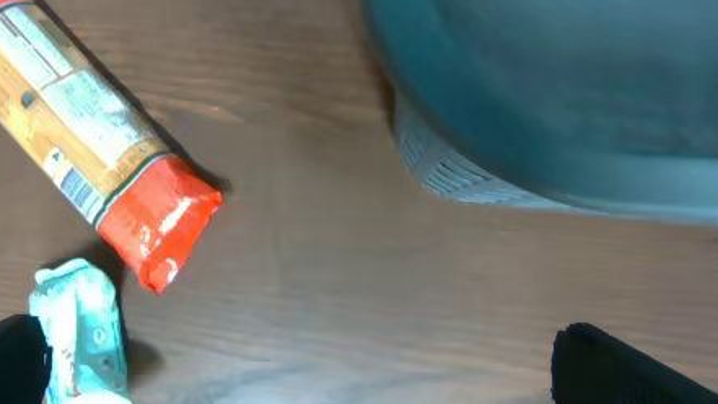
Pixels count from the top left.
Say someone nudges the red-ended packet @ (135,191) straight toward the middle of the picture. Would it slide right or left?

Right

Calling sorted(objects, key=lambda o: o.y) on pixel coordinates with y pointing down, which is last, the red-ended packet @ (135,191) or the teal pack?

The teal pack

